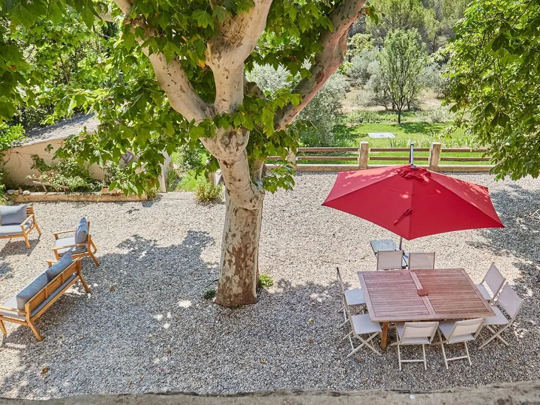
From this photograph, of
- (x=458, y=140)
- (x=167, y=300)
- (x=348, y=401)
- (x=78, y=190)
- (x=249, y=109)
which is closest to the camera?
(x=348, y=401)

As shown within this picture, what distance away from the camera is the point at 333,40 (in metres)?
5.15

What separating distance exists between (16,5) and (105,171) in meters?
10.5

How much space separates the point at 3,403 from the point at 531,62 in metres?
5.88

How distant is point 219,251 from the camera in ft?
29.0

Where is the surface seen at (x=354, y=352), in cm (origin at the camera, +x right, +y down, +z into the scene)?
(129, 227, 565)

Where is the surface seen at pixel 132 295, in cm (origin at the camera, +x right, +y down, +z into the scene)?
(-260, 178, 741)

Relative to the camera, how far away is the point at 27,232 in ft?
31.2

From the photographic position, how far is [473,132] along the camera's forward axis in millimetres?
6655

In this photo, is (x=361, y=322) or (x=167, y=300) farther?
(x=167, y=300)

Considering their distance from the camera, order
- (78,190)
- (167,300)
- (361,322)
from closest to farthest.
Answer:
1. (361,322)
2. (167,300)
3. (78,190)

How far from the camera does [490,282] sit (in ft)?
21.3

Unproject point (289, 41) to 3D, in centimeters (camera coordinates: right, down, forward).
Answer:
(31, -244, 585)

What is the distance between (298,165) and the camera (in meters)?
13.9

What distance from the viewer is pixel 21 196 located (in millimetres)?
12033

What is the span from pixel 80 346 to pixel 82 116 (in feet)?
47.4

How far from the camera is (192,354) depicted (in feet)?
19.4

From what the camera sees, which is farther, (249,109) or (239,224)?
(239,224)

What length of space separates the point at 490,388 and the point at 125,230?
9.86 m

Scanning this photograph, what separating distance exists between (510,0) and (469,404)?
285 inches

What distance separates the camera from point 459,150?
1348 centimetres

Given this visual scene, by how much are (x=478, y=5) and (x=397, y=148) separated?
23.8ft

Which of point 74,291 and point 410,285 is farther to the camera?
point 74,291
